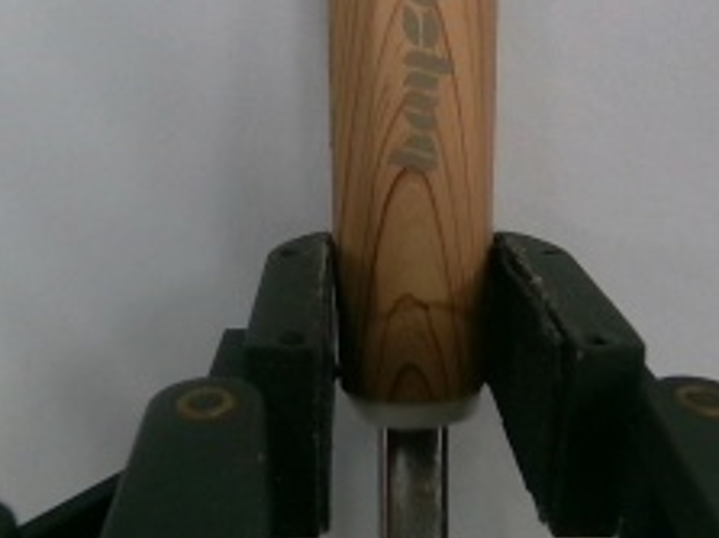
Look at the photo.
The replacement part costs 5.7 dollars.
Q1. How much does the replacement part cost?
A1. The replacement part costs 5.7 dollars.

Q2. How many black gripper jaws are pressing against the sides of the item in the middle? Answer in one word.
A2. Two

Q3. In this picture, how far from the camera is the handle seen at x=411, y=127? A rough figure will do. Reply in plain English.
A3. From where the picture was taken, the handle seen at x=411, y=127 is about 81mm away.

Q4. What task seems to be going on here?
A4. A gripper is grasping or holding an item between its jaws.

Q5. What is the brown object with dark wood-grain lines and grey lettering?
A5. It looks like a wooden or wood-patterned handle with a metal shaft coming out of its end.

